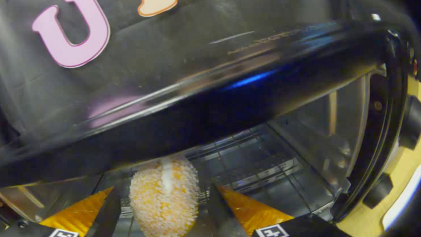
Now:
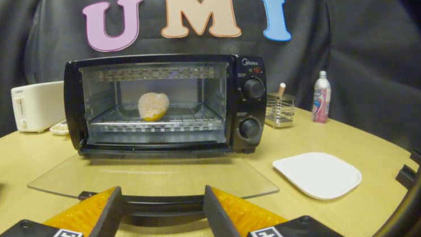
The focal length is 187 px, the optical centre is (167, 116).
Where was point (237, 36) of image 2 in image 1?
out of view
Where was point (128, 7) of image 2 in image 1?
[80, 0]
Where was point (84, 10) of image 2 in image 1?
[34, 27]
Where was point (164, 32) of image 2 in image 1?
[143, 10]
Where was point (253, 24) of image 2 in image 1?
out of view
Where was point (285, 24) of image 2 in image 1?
out of view
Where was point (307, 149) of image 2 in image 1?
out of view
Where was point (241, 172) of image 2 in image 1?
out of view
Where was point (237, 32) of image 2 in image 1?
out of view
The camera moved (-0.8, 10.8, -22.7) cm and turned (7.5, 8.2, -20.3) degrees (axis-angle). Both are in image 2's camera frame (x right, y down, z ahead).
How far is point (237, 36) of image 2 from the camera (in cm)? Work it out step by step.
Match in image 1: out of view, so can't triangulate
Estimated depth ≈ 68.1 cm
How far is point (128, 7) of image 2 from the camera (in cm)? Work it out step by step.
Match in image 1: (80, 0)
Lens distortion: too large to triangulate
Estimated depth ≈ 67.0 cm
